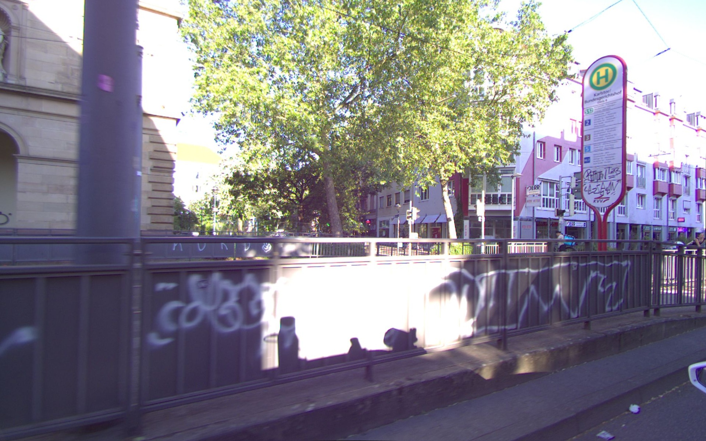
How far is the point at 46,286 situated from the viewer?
25.8 feet

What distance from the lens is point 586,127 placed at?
496 cm

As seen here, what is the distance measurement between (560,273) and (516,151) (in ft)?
78.0

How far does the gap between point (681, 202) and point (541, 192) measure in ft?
91.0

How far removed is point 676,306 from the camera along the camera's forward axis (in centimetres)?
559

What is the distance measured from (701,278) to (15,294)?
11844mm

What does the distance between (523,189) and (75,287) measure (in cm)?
3066

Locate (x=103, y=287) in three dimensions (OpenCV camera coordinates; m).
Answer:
(-5.31, 1.31, 7.61)

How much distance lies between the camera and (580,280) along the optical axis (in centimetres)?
394

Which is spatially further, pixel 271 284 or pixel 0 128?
pixel 0 128

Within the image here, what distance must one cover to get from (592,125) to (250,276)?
8236mm

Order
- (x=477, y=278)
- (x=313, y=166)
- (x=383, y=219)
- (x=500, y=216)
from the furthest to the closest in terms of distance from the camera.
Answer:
(x=383, y=219) > (x=500, y=216) > (x=313, y=166) > (x=477, y=278)

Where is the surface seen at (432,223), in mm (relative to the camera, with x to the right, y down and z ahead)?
(8510, 1, 40326)

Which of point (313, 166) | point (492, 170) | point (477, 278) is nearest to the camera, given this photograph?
point (477, 278)

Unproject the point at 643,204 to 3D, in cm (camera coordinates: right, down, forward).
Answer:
(3323, -204, 4182)

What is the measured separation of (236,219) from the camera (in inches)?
2624

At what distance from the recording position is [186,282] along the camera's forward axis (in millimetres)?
8768

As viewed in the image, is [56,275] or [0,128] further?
[0,128]

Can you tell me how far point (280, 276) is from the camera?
10.1 m

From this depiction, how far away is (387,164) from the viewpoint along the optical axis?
20.0m

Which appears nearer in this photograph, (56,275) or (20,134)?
(56,275)

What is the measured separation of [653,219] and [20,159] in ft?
186

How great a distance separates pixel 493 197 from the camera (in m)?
29.5
